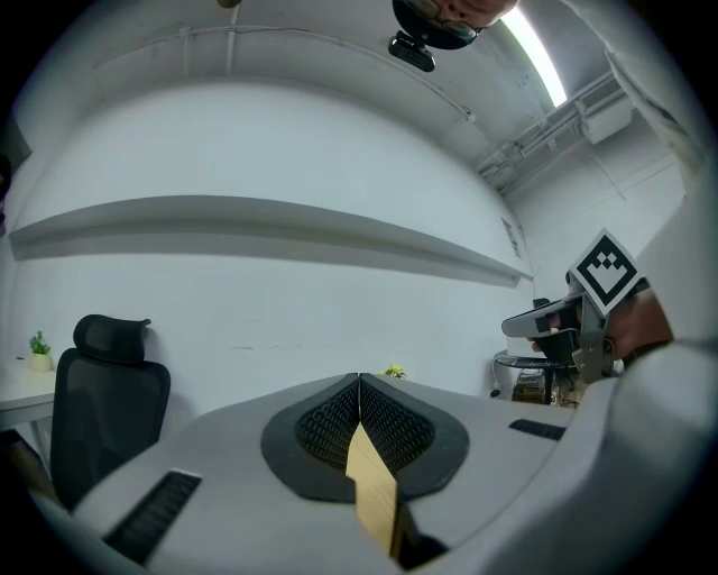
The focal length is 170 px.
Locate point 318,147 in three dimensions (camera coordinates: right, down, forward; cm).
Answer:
(-20.7, -70.8, 69.0)

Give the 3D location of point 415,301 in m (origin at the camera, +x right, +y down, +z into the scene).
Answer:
(0.304, 0.068, 0.888)

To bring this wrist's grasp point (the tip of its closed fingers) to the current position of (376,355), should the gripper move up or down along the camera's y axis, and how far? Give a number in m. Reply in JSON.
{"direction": "down", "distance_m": 0.239}

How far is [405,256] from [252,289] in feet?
2.559

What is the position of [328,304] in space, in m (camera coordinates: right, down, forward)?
(-0.128, 0.065, 0.683)

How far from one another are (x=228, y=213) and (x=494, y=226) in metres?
2.212

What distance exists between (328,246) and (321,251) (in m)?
0.041

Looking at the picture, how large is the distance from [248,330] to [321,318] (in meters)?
0.276

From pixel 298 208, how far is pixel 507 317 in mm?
2027

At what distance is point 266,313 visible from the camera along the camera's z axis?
1.884ft

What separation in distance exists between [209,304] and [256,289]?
18.5cm

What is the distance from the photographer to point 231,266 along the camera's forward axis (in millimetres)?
555

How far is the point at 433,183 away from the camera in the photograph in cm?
107.5

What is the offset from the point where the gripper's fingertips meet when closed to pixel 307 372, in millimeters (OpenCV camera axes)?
(-200, 259, 472)

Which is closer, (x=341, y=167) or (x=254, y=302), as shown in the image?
(x=254, y=302)

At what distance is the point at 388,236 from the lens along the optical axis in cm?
83.5

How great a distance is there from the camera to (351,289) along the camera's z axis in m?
0.746

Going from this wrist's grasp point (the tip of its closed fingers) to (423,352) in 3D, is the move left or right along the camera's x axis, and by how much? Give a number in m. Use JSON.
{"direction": "right", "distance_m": 0.328}

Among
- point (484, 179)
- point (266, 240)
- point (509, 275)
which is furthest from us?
point (484, 179)

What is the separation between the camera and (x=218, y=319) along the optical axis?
49.4 centimetres

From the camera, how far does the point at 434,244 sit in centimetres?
93.7

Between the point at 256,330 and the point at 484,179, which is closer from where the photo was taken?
the point at 256,330

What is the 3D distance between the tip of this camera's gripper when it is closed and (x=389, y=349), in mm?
689

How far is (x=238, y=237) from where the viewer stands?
589 millimetres

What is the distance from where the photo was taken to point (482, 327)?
1138mm

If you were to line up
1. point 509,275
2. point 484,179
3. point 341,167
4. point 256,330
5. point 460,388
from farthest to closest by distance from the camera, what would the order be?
point 484,179 > point 509,275 > point 460,388 > point 341,167 > point 256,330

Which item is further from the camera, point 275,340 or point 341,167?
point 341,167
